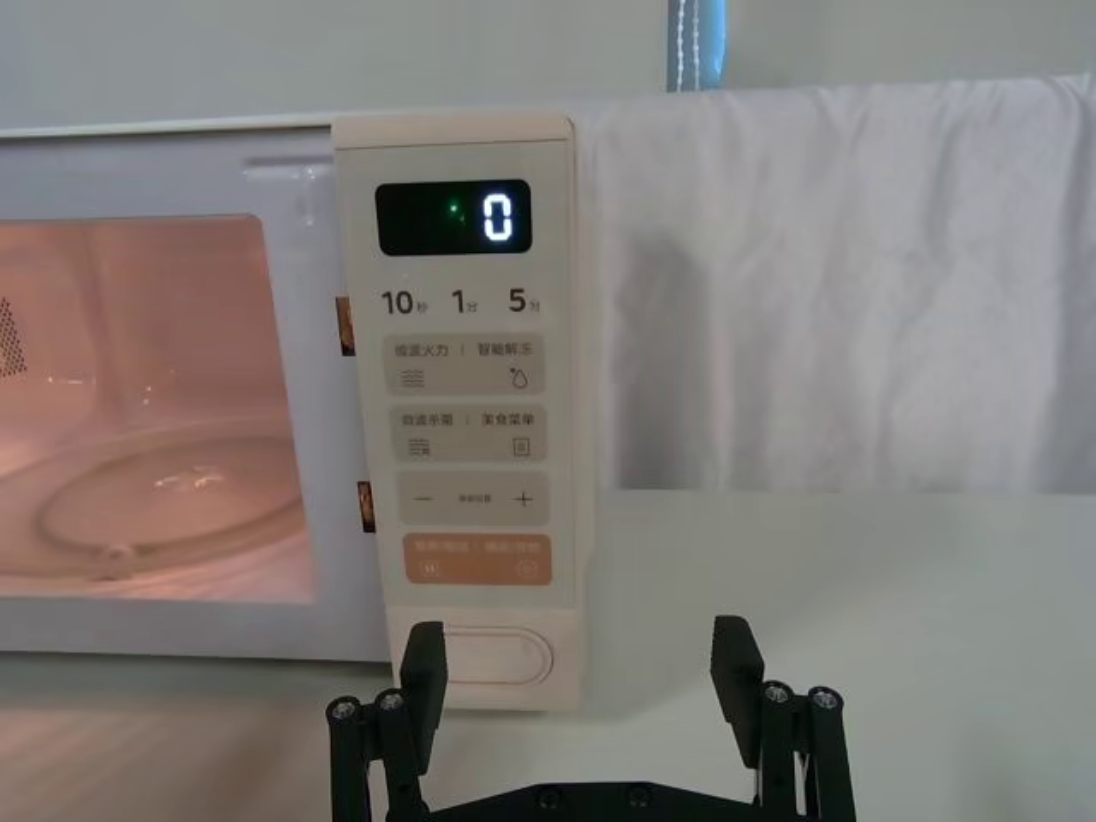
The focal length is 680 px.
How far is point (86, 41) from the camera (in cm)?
71.9
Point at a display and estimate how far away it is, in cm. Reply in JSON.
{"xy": [452, 218], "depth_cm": 22.9}
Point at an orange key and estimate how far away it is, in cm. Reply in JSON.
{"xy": [478, 560], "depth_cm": 26.9}
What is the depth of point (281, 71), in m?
0.706
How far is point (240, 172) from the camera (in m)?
0.230
